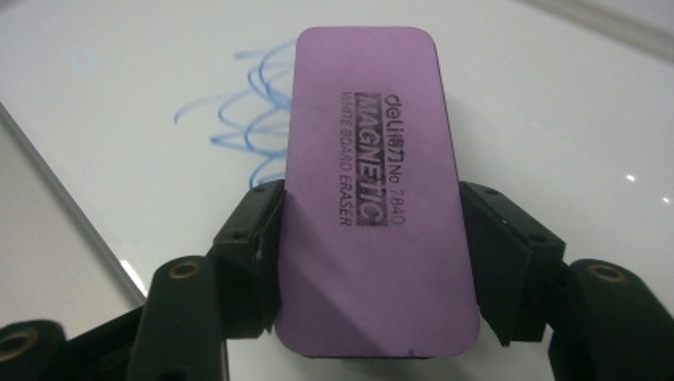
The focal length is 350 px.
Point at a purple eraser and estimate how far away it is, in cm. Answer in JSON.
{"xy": [377, 291], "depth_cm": 7.7}
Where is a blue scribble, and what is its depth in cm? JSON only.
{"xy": [256, 130], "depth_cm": 16.5}
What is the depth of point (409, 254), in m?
0.079
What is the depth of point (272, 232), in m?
0.076
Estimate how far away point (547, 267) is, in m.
0.064
